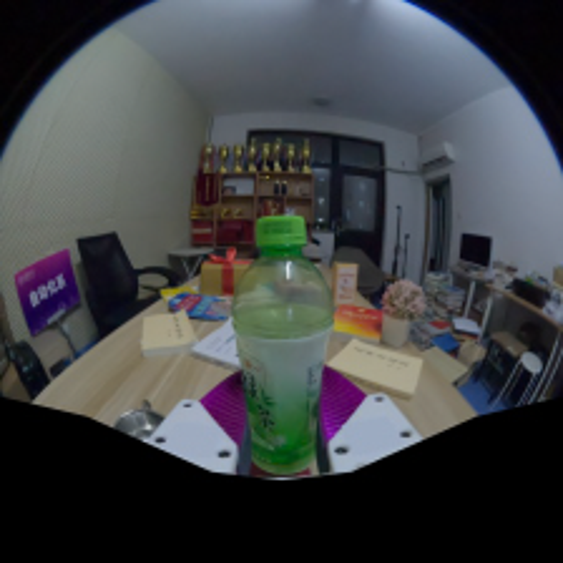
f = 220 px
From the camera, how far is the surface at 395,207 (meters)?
From the viewpoint of this photo, the surface at 395,207 is 3.33 m away.

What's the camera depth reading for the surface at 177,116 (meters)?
In this image, the depth of the surface at 177,116 is roughly 2.05 m.

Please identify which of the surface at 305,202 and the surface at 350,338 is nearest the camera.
For the surface at 305,202 versus the surface at 350,338, closer to the camera is the surface at 350,338.

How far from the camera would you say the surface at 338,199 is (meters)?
In camera coordinates, the surface at 338,199 has a depth of 3.35 m.

